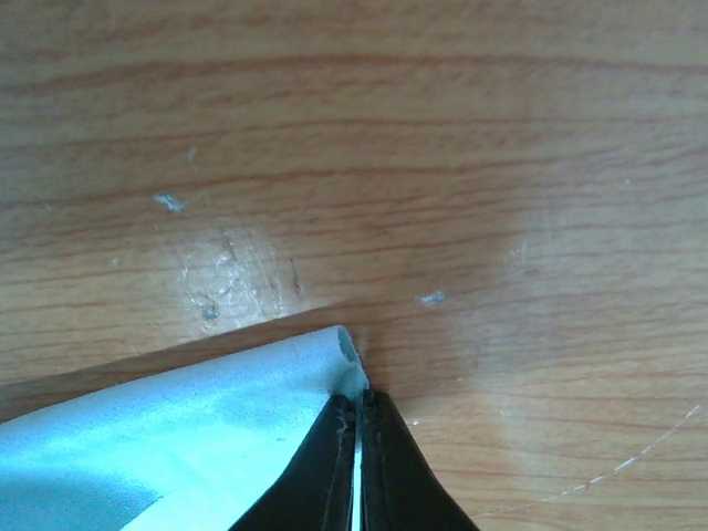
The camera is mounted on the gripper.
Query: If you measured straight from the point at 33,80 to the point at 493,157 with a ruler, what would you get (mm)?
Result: about 68 mm
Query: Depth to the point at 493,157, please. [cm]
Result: about 6.5 cm
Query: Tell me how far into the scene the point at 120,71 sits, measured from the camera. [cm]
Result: about 6.1 cm
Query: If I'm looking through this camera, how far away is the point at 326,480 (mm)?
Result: about 58 mm
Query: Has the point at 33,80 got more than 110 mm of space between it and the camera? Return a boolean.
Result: false
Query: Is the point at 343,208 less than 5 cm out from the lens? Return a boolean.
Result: false
